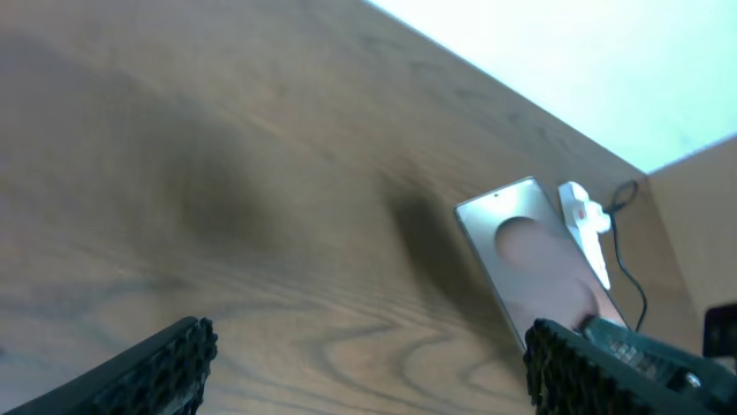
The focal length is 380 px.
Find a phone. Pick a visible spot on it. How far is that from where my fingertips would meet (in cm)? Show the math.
Where the fingertips would meet: pixel (367, 340), depth: about 9.5 cm
Phone: pixel (546, 284), depth: about 28.3 cm
Forward = object depth - fingertip depth = 28.3 - 9.5 = 18.8 cm
Right of the fingertips: about 13.4 cm
Down from the fingertips: about 2.4 cm
Total distance = sqrt(forward^2 + right^2 + down^2) = sqrt(18.8^2 + 13.4^2 + 2.4^2) = 23.2 cm
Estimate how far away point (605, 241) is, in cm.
74.4
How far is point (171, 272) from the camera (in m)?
0.319
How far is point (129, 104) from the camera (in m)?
0.354
